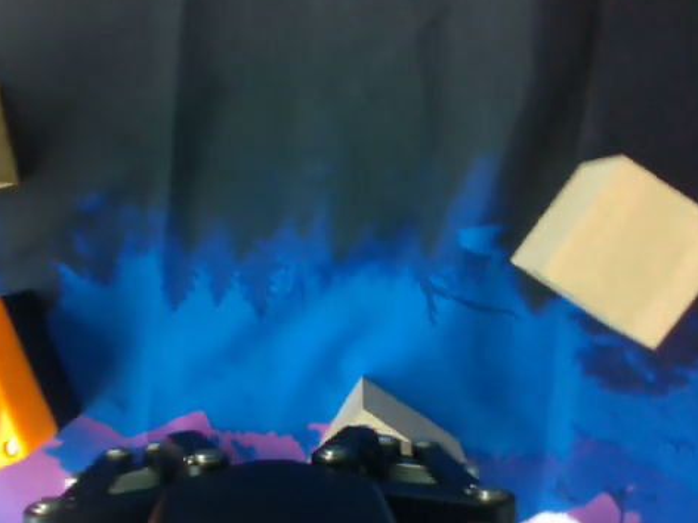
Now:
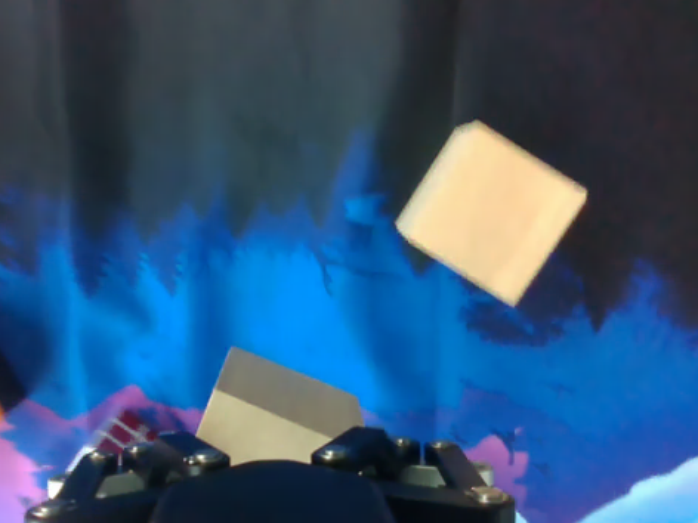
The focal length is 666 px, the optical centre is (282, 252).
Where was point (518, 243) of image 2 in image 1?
[664, 281]
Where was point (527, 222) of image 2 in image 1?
[676, 258]
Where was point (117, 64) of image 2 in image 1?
[219, 64]
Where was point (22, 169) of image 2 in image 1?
[108, 170]
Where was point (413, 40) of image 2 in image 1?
[543, 56]
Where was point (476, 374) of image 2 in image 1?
[588, 426]
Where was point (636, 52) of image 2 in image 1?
out of view
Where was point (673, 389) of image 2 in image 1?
out of view
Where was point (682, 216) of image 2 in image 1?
out of view
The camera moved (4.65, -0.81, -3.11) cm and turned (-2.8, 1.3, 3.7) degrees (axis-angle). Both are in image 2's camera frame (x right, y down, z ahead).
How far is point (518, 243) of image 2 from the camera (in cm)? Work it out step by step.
In image 1: (664, 281)
Lens distortion: small
Without the rotation = (664, 281) rotated by (2.8, -1.3, -3.7) degrees = (644, 224)
Shift in x = 644 - 518 = 126 px
Pixels from centre = 644 - 282 = 362 px
Depth = (focal length * move right - pixels from centre * move ahead) / shift = (666 * 4.65 - 362 * (-3.11)) / 126 = (3096.9 - (-1125.82)) / 126 = 4222.72 / 126 = 33.5 cm
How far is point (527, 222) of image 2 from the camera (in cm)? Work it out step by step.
In image 1: (676, 258)
Lens distortion: small
Without the rotation = (676, 258) rotated by (2.8, -1.3, -3.7) degrees = (655, 201)
Shift in x = 655 - 527 = 128 px
Pixels from centre = 655 - 282 = 373 px
Depth = (focal length * move right - pixels from centre * move ahead) / shift = (666 * 4.65 - 373 * (-3.11)) / 128 = (3096.9 - (-1160.03)) / 128 = 4256.93 / 128 = 33.3 cm
